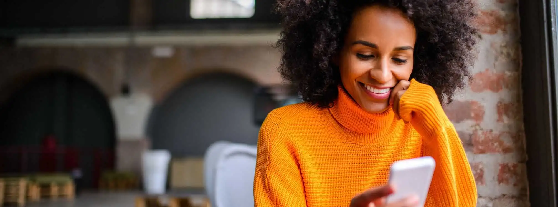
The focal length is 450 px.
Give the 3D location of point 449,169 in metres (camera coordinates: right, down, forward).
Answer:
(0.34, 0.13, 0.91)

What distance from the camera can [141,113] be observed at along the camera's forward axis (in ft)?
32.7

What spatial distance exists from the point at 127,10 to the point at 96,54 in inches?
46.9

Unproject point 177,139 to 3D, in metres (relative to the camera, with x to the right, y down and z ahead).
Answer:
(-2.38, 0.83, 10.68)

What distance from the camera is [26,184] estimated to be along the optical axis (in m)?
7.94

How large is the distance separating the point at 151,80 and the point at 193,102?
1.15 m

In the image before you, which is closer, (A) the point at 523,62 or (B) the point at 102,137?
(A) the point at 523,62

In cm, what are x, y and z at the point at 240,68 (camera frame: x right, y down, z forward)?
(-83, -75, 972)

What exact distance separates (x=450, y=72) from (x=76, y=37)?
10332 mm

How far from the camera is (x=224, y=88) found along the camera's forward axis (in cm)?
1057

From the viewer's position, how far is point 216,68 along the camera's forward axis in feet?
32.5

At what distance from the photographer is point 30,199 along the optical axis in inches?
316

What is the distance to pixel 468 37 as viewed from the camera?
43.3 inches

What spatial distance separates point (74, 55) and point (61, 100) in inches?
49.1

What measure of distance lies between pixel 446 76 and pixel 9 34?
10913mm

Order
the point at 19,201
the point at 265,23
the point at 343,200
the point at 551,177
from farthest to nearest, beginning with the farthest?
1. the point at 265,23
2. the point at 19,201
3. the point at 551,177
4. the point at 343,200

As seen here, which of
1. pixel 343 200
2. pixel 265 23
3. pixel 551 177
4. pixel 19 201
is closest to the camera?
pixel 343 200

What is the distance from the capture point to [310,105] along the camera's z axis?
112 cm

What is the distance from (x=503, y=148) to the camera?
1382 millimetres

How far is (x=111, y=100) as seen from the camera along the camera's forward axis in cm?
997

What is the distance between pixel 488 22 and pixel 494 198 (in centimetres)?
54

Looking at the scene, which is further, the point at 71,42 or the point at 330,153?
the point at 71,42

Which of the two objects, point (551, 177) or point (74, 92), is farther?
point (74, 92)
